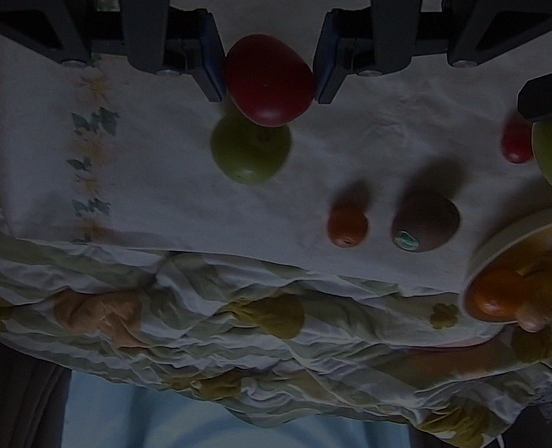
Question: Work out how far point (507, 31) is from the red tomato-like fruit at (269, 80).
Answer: About 7.3 centimetres.

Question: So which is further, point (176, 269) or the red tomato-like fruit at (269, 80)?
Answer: Point (176, 269).

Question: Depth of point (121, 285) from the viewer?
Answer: About 79.6 centimetres.

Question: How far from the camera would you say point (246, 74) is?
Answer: About 12.5 centimetres.

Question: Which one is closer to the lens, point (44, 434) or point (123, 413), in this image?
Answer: Point (44, 434).

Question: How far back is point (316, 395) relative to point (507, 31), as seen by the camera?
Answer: About 100.5 centimetres.

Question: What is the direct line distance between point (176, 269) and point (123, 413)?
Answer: About 93.5 centimetres.

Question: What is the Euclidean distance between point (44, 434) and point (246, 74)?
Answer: About 136.8 centimetres.

